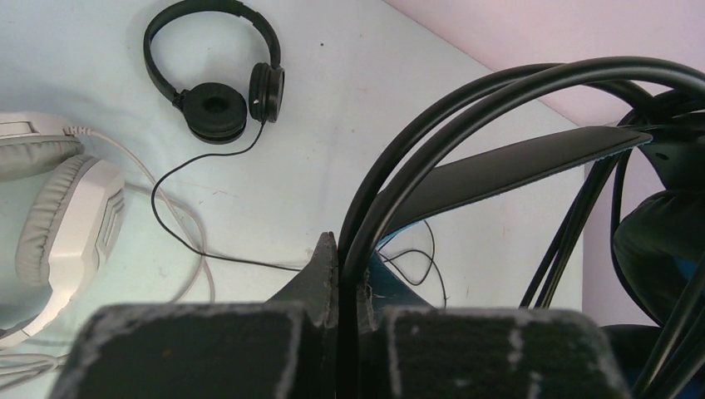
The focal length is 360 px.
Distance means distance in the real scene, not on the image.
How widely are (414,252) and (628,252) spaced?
388mm

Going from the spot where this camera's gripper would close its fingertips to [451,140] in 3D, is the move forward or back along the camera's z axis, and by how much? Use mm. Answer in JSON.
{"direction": "back", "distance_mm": 53}

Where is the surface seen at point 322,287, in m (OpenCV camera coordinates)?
(-0.008, 0.022, 0.091)

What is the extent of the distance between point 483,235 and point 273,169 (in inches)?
14.96

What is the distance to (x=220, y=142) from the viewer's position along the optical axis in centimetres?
40.7

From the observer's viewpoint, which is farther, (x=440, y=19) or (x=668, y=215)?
(x=440, y=19)

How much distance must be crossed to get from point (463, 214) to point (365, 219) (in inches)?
21.11

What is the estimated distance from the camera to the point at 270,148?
1.514ft

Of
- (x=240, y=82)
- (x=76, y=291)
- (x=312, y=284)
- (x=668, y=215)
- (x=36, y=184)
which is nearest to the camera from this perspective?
(x=312, y=284)

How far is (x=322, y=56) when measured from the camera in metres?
0.521

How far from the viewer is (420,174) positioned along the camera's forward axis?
0.320 ft

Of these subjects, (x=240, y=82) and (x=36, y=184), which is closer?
(x=36, y=184)

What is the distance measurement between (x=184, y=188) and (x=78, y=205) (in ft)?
0.431

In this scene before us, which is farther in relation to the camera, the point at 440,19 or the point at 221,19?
the point at 440,19

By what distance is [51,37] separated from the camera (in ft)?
1.204

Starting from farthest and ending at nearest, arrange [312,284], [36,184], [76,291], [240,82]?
1. [240,82]
2. [36,184]
3. [76,291]
4. [312,284]

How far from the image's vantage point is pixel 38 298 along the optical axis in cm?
32.9

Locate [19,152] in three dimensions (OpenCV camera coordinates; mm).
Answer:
(-257, -37, 271)

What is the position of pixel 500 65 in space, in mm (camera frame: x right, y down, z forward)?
(282, -263, 691)

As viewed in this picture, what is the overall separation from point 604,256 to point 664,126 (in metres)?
0.766

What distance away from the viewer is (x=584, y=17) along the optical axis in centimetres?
55.8

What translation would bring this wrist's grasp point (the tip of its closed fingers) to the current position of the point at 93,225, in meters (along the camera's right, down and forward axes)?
(-0.207, 0.003, 0.134)

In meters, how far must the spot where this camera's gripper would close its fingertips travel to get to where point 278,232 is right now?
0.315

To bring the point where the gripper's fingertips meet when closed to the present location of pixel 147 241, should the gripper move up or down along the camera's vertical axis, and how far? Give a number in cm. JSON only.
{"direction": "down", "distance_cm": 2.6}

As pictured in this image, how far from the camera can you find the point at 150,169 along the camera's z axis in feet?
1.288

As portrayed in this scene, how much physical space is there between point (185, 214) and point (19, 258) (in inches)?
5.96

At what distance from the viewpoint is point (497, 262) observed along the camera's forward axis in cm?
62.7
